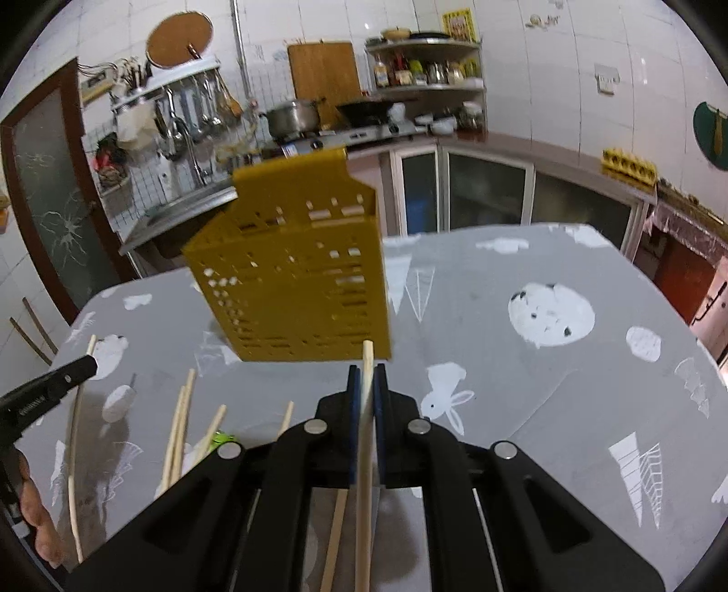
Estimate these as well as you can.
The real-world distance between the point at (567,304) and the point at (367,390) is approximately 10.5 inches.
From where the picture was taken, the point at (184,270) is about 16.6 inches away.
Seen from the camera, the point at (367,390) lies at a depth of 4.5 inches.
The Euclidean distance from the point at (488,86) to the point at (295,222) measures 73.9 inches.
